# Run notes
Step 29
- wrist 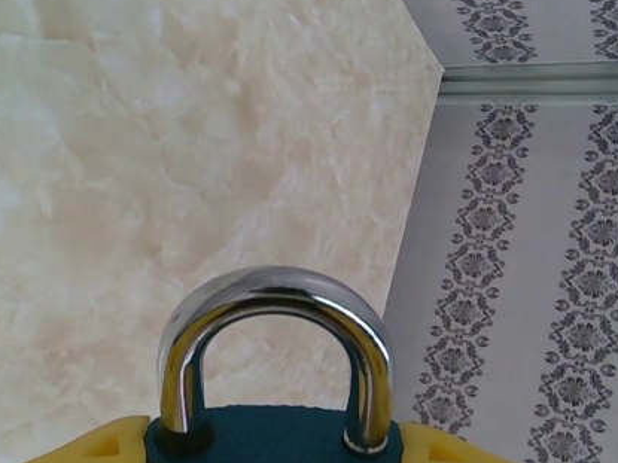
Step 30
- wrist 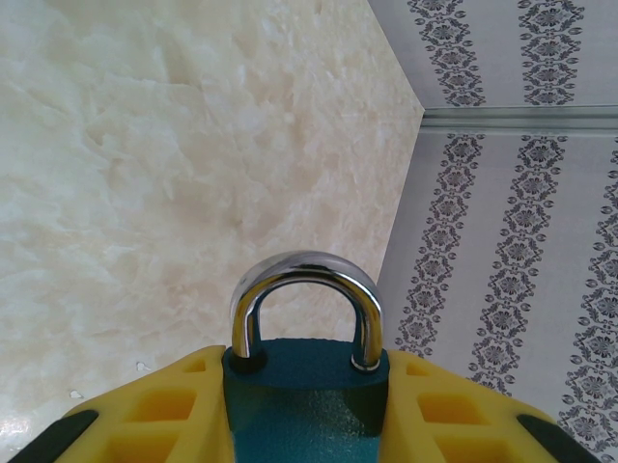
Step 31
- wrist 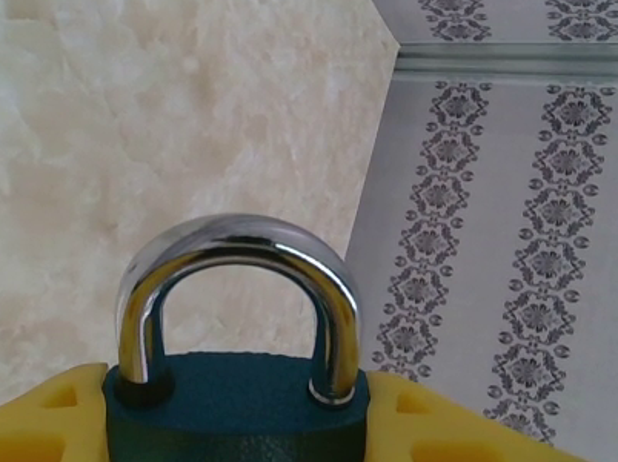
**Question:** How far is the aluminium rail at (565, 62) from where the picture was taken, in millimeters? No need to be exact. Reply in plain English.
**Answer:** 736 millimetres or so.

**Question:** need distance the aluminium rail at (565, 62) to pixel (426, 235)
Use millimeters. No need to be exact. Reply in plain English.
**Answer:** Close to 258 millimetres.

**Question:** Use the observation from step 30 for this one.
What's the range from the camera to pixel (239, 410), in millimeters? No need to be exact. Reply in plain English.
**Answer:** About 78 millimetres from the camera.

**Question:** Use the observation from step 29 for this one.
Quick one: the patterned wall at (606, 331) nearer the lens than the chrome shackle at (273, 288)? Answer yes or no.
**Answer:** No

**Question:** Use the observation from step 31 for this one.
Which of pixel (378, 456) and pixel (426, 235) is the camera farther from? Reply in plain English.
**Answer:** I'd go with pixel (426, 235).

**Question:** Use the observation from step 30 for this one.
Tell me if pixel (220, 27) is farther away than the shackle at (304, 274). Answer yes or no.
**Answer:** Yes

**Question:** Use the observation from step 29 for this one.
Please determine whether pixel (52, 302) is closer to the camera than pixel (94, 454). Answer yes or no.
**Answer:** No

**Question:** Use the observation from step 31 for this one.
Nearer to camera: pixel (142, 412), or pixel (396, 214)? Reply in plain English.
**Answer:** It looks like pixel (142, 412) is nearer.

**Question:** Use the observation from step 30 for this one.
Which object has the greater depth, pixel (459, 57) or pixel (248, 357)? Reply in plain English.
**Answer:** Pixel (459, 57) is the more distant one.

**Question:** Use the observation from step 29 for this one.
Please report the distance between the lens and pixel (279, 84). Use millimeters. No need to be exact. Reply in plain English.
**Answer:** Roughly 465 millimetres from the viewpoint.

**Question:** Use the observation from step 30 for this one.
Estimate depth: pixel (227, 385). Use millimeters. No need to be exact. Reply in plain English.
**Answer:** Estimated at 80 millimetres.

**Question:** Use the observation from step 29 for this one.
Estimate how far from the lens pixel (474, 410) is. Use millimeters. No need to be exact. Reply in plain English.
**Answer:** About 685 millimetres from the camera.

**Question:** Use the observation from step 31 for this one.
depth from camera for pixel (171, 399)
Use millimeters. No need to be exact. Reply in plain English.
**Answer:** Estimated at 82 millimetres.

